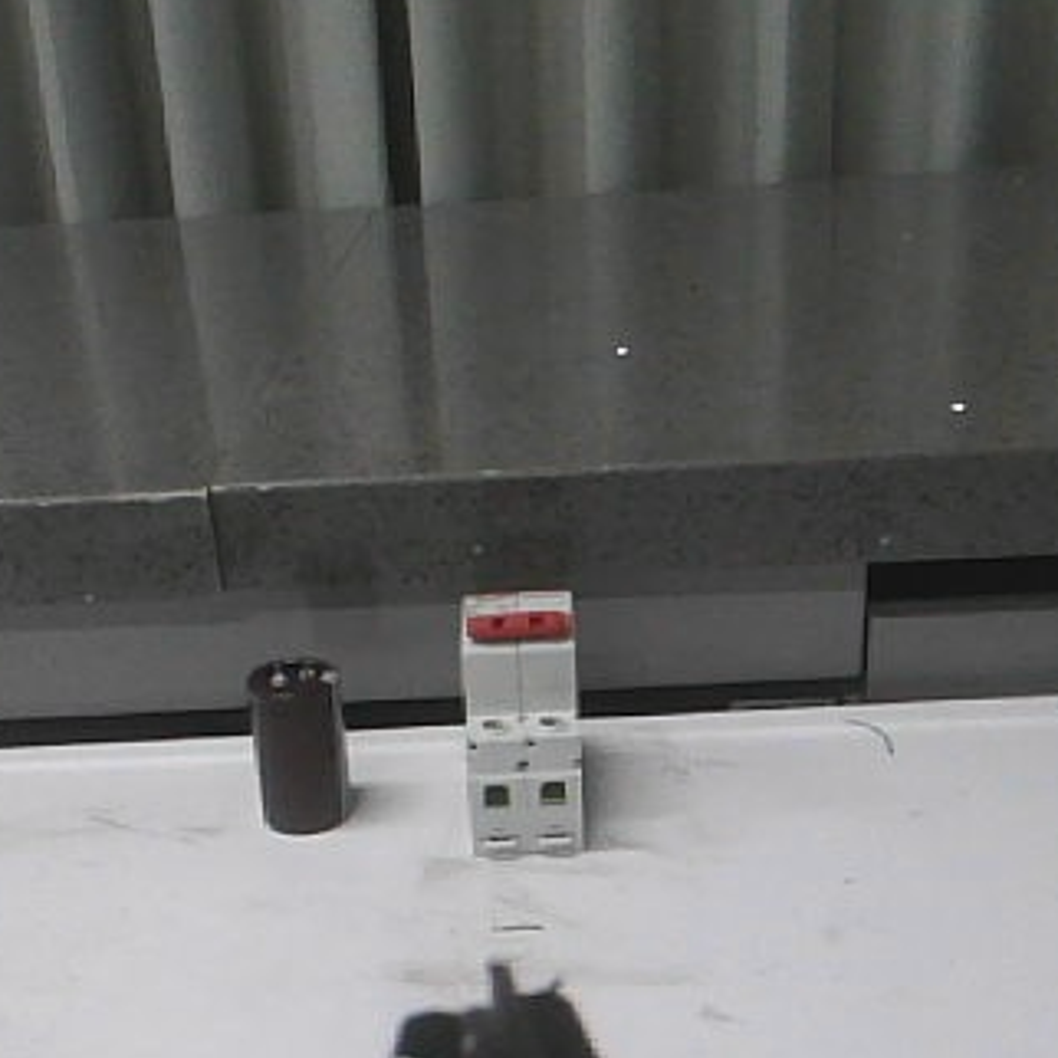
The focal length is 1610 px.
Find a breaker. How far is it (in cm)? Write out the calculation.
Pixel: (524, 754)
Endpoints: (516, 593), (529, 852)
Apparent span = √((529 − 516)² + (852 − 593)²) = 259 px
Actual span ≈ 8.1 cm
Distance = focal length × actual span ÷ apparent span = 1610 × 8.1 ÷ 259 = 50.4 cm
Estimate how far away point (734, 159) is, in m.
1.13
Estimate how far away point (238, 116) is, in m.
1.02
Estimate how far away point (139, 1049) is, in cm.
43.3
